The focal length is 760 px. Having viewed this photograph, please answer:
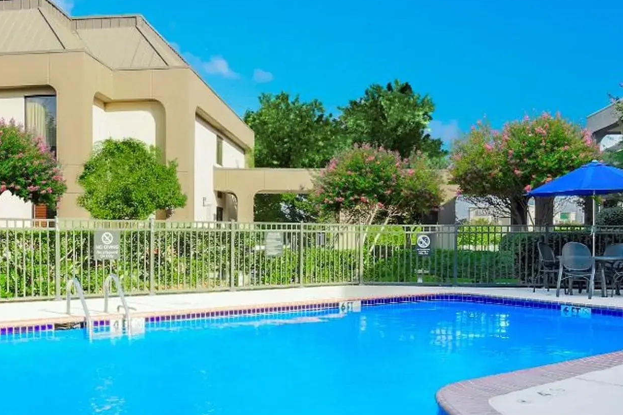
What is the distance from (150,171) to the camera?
77.0ft

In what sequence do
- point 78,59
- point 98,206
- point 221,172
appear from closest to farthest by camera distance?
point 98,206 → point 78,59 → point 221,172

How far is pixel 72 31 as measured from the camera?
33382 millimetres

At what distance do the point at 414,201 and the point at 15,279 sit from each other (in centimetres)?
1406

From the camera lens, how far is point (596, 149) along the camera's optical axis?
22349 millimetres

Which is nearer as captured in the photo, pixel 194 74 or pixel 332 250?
pixel 332 250

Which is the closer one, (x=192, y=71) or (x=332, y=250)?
(x=332, y=250)

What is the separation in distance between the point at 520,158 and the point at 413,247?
5.89 m

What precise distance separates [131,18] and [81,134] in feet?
28.6

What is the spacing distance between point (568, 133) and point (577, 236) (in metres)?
5.64

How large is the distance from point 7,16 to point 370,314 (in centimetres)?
2485

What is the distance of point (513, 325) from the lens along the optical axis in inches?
460

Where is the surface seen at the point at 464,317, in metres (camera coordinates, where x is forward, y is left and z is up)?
(12.67, -2.47, -1.81)

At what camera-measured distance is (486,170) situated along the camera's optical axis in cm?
2179

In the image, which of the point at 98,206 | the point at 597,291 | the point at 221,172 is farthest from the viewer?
the point at 221,172

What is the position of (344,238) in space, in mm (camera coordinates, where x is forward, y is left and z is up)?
(16816, -685, -682)

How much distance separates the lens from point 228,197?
127ft

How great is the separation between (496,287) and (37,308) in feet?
30.7

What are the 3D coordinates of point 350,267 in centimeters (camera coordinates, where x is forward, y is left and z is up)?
(1685, -83, -134)

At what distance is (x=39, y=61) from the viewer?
90.0 feet

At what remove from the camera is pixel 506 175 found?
21.5 metres

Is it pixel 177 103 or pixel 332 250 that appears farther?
pixel 177 103

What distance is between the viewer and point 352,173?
2220 cm
